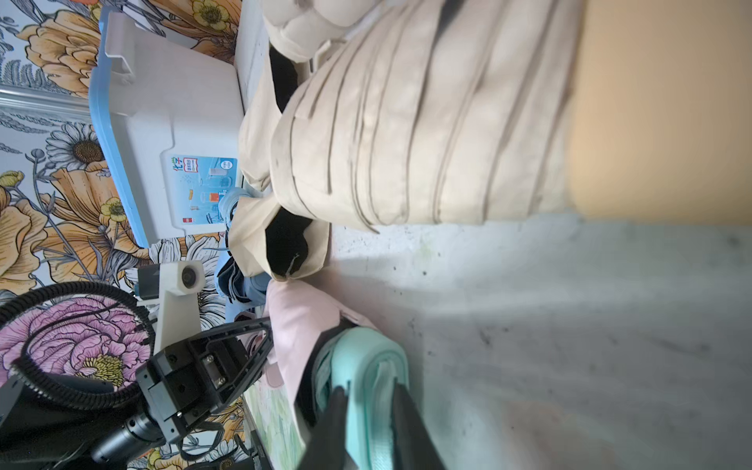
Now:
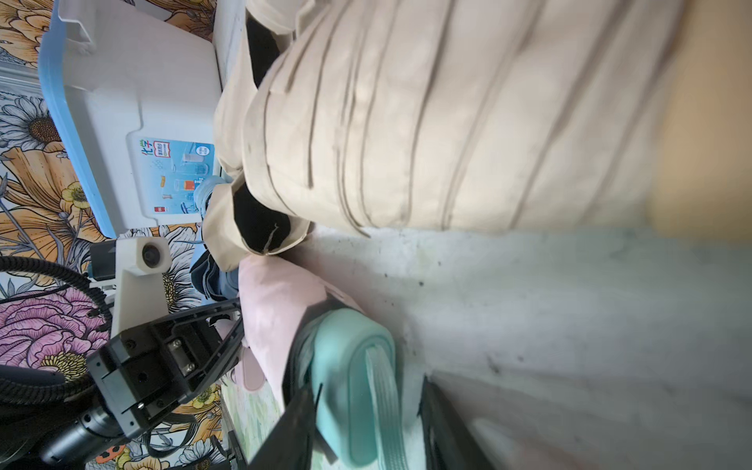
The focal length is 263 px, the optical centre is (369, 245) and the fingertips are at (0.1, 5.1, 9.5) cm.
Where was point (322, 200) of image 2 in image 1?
[339, 203]
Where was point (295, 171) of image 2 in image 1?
[317, 180]
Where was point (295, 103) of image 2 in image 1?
[317, 127]
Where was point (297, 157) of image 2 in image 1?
[318, 169]
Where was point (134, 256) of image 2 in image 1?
[175, 279]
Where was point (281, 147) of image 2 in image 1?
[305, 161]
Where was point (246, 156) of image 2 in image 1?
[274, 169]
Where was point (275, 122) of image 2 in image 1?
[300, 141]
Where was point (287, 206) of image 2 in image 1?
[309, 210]
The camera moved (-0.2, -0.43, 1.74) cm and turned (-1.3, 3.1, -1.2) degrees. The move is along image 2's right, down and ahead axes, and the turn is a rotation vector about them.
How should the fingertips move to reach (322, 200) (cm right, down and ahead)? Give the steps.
In image 1: (339, 203)
Lens distortion: small
With the camera's turn undone = (339, 203) rotated by (1.3, -3.1, 1.2) degrees = (325, 196)
Shift in y = 196 - 200 = -4 px, too small to triangulate
Depth ≈ 8.3 cm
Right of the camera = (x - centre x) * depth / focal length = (322 - 369) * 8.3 / 263 = -1.5 cm
Down from the camera = (y - centre y) * depth / focal length = (200 - 245) * 8.3 / 263 = -1.4 cm
From the fingertips = (right, down, depth) - fingertips = (-1.5, -1.4, 8.3) - (0.1, 5.1, 9.5) = (-1.6, -6.5, -1.2) cm
Between the fingers? no
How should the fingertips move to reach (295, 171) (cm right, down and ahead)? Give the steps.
In image 1: (317, 180)
Lens distortion: small
With the camera's turn undone = (317, 180) rotated by (1.3, -3.1, 1.2) degrees = (303, 172)
Shift in x = 303 - 295 = 8 px, too small to triangulate
Depth ≈ 8.4 cm
Right of the camera ≈ -2.4 cm
Down from the camera ≈ -2.2 cm
From the fingertips = (right, down, depth) - fingertips = (-2.4, -2.2, 8.4) - (0.1, 5.1, 9.5) = (-2.5, -7.3, -1.1) cm
Between the fingers? no
